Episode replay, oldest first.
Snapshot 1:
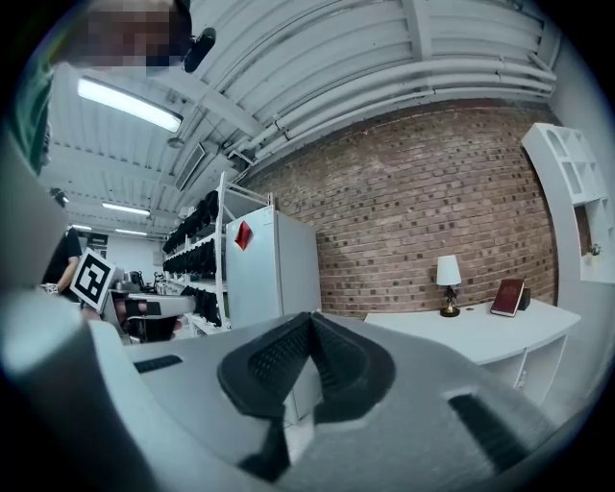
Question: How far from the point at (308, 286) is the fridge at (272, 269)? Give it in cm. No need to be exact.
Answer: 38 centimetres.

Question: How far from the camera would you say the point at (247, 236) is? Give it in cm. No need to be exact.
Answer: 87 centimetres.

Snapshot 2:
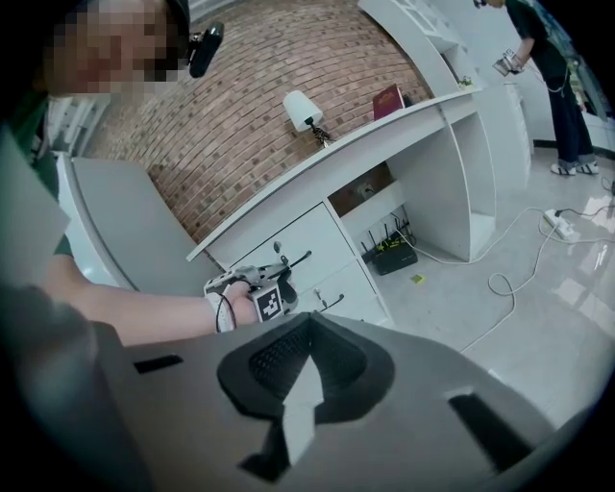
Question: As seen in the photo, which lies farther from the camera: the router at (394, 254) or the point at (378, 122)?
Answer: The router at (394, 254).

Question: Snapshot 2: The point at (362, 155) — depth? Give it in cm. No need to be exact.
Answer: 29 centimetres.

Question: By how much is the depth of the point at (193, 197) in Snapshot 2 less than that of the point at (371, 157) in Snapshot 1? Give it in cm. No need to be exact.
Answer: 39 centimetres.

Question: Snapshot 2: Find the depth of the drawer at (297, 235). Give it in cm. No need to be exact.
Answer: 35 centimetres.

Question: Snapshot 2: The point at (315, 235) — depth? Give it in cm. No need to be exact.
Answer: 35 centimetres.

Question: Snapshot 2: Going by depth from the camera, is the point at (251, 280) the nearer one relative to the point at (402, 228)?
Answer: Yes.

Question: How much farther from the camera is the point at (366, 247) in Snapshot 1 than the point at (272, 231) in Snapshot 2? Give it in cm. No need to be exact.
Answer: 76 centimetres.

